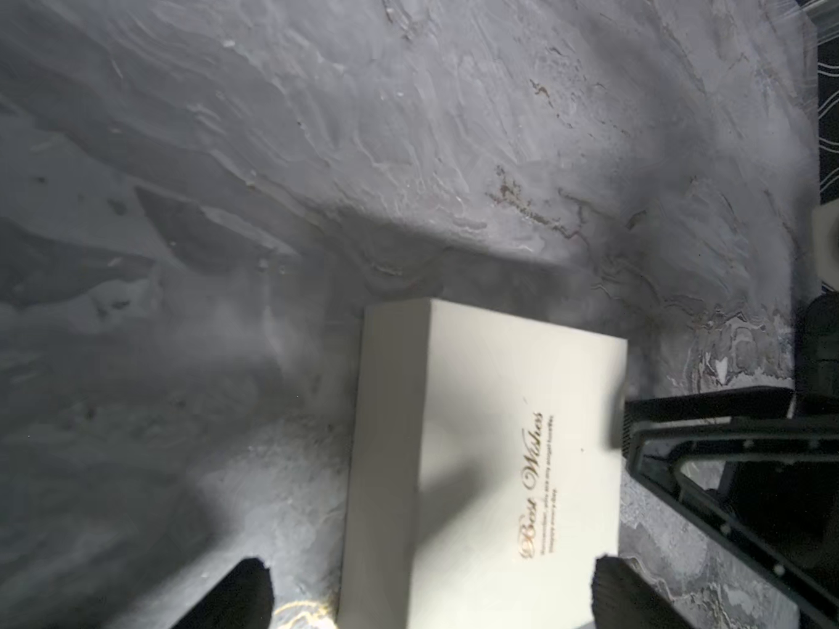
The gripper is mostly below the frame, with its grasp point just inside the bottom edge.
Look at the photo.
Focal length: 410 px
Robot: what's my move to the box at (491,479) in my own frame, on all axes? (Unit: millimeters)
16 mm right; 7 mm up; 24 mm forward
